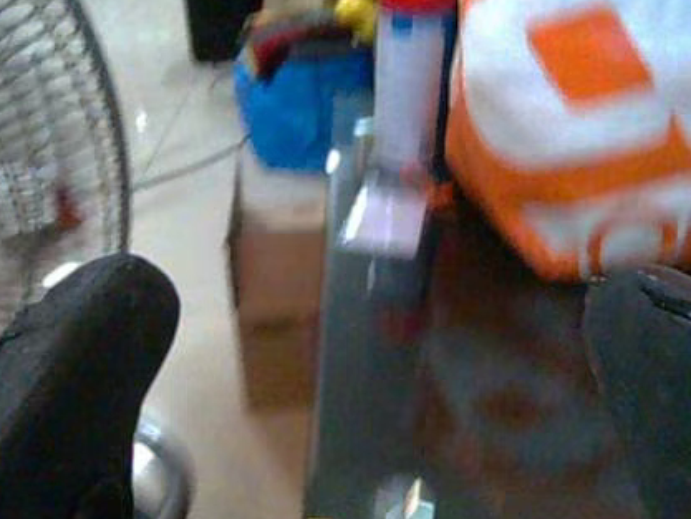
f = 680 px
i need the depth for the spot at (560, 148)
33.6 centimetres
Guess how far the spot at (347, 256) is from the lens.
48.0 centimetres
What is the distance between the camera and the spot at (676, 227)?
34.2 centimetres
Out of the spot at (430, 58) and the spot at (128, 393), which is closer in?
the spot at (128, 393)
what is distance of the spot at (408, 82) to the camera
45.0 centimetres
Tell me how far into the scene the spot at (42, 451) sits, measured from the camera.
6.4 centimetres
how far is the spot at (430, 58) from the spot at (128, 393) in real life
39.2 centimetres
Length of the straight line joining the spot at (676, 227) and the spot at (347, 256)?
21.8 centimetres
